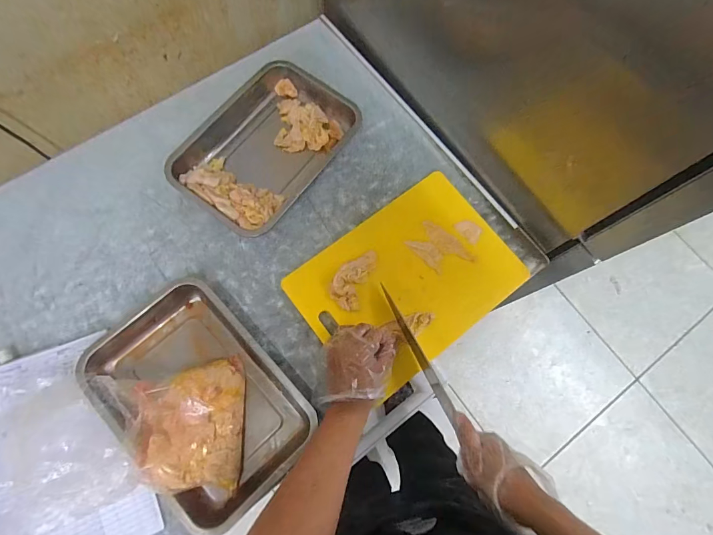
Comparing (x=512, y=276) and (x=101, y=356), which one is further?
(x=512, y=276)

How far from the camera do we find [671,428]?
4.565 feet

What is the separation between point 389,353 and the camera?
55.6 cm

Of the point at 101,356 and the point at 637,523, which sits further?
the point at 637,523

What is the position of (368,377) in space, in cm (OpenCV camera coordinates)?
(1.6, 15.0, 51.4)

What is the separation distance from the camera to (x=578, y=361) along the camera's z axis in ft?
4.700

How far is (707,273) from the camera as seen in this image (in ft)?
5.179

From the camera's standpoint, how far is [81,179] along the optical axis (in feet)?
2.185

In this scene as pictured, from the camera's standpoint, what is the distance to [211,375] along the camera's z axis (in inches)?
20.82

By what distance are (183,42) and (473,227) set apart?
757 mm

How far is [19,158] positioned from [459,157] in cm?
95.5

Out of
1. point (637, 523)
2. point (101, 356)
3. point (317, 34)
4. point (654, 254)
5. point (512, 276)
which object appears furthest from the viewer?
point (654, 254)

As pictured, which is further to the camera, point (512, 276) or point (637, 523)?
point (637, 523)

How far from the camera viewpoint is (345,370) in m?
0.520

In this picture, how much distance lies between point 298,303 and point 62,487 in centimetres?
37.2

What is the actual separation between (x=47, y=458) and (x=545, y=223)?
0.825 m

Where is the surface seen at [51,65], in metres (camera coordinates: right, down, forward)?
(-0.593, -0.393, 0.734)

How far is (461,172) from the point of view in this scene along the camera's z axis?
0.701 metres

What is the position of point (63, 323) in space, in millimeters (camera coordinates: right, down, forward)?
(-458, 87, 590)

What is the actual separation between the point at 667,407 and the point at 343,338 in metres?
1.534

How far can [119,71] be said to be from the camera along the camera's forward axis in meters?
0.818

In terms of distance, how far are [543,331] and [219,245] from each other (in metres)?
1.285

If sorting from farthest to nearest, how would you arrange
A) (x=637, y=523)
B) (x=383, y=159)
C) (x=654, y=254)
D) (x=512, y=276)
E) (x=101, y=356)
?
1. (x=654, y=254)
2. (x=637, y=523)
3. (x=383, y=159)
4. (x=512, y=276)
5. (x=101, y=356)
